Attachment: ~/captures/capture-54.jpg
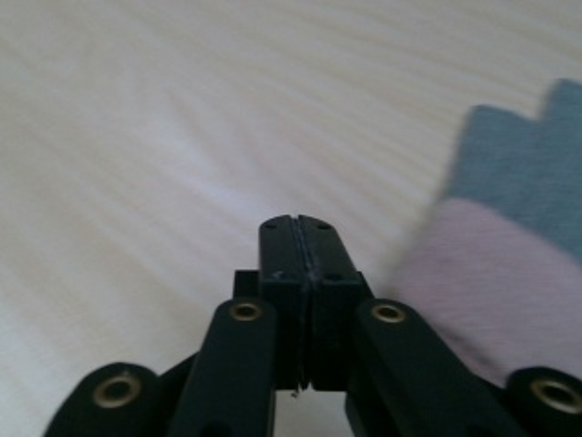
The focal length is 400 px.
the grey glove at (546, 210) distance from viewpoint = 17.5 centimetres.
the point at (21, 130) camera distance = 17.0 centimetres.
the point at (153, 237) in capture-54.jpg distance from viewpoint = 15.2 centimetres.
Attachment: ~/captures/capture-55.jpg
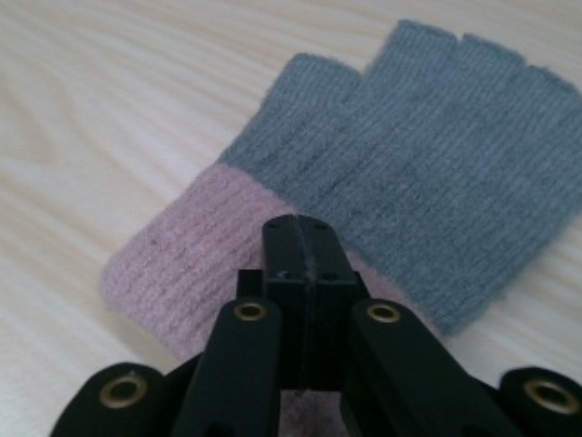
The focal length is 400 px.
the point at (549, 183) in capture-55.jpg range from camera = 12.9 centimetres.
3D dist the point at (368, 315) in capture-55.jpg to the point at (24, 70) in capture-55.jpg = 17.1 centimetres.
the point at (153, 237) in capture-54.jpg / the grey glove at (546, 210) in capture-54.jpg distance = 16.3 centimetres.
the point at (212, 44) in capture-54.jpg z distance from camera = 20.7 centimetres.
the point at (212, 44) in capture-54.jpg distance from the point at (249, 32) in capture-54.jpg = 2.3 centimetres.
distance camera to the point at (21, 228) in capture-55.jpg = 12.6 centimetres.
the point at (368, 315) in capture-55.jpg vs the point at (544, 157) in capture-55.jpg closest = The point at (368, 315) in capture-55.jpg.
